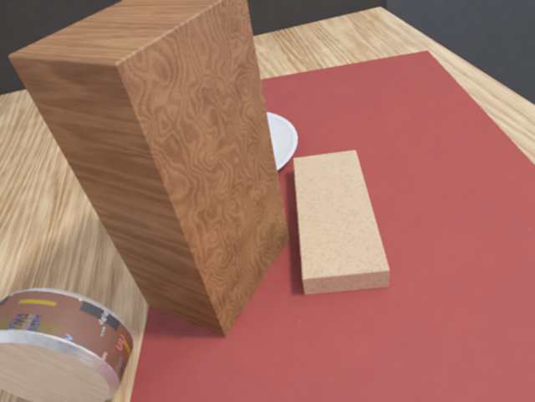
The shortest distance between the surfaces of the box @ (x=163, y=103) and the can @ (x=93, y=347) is 3.6 centimetres.
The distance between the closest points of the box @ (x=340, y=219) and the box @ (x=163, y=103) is 0.9 centimetres.
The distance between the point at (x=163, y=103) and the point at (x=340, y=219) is 18.9 centimetres.
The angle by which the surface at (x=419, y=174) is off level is 0°.
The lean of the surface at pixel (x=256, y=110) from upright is 0°.
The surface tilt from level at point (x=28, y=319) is 10°.
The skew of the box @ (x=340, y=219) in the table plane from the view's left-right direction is 90°.
